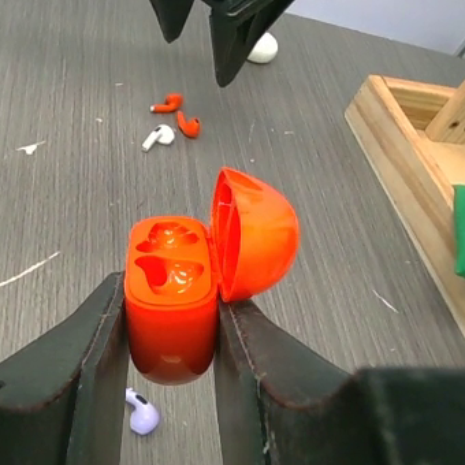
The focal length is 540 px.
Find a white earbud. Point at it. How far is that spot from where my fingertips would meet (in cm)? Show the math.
Where the fingertips would meet: pixel (170, 286), depth ≈ 14.9 cm
White earbud: pixel (145, 415), depth ≈ 28.8 cm
Forward = object depth - fingertip depth = 28.8 - 14.9 = 13.9 cm
Right of the fingertips ≈ -1.6 cm
Down from the fingertips ≈ 8.6 cm
Total distance = √(forward² + right² + down²) = √(13.9² + (-1.6)² + 8.6²) = 16.4 cm
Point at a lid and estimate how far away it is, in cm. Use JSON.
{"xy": [255, 222], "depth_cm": 11.2}
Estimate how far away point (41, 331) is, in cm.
31.3
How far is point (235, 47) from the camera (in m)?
0.385
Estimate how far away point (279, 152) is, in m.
0.489
